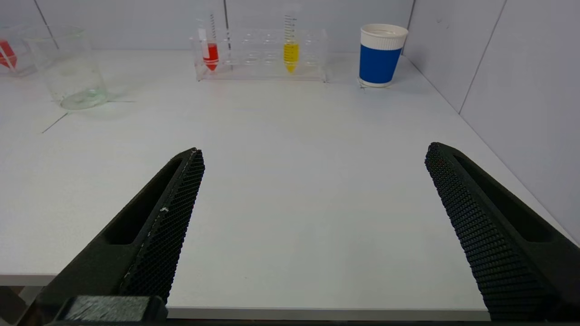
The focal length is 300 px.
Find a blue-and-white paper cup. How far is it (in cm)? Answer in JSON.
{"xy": [383, 36], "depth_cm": 46.3}
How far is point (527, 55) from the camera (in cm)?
32.6
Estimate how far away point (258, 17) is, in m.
0.634
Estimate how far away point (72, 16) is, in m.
0.634
